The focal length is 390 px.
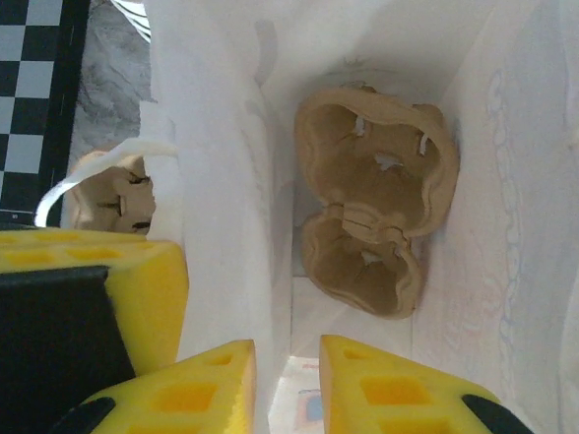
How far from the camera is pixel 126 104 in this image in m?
0.423

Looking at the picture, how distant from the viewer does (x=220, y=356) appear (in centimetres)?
8.1

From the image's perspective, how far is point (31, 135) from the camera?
1.281 ft

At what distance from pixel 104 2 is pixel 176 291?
0.471 meters

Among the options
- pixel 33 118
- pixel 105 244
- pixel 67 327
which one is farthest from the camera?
pixel 33 118

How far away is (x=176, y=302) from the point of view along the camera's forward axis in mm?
98

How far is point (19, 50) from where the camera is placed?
400 millimetres

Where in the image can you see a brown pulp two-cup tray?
(376,211)

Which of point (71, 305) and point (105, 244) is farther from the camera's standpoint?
point (105, 244)

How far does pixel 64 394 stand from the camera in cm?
6.5

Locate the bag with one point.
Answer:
(219, 220)

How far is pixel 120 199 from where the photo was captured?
387 millimetres

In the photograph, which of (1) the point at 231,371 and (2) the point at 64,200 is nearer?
(1) the point at 231,371

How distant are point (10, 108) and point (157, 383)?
44.8 cm

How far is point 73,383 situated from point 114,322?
0.038 ft

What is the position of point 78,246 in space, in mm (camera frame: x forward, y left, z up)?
(85, 47, -7)

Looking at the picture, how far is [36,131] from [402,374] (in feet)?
1.450

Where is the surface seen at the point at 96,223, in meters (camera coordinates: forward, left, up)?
(0.364, 0.184, -0.007)

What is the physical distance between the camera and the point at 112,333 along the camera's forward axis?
7.0 cm
